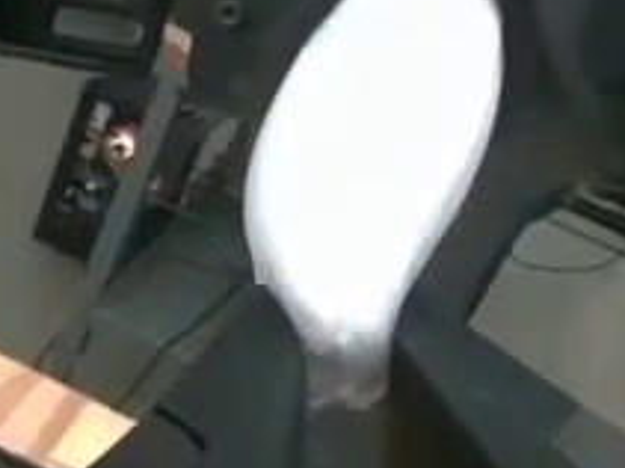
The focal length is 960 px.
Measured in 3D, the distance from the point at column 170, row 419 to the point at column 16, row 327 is 2279mm.
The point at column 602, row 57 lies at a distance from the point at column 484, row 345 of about 82mm.
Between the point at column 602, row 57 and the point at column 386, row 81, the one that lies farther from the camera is the point at column 602, row 57.
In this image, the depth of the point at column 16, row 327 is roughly 2237mm.
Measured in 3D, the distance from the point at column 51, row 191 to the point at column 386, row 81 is 2501mm.
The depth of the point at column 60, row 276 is 2497mm.
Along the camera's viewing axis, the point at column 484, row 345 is 91mm out.
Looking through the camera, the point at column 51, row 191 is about 2506mm away.
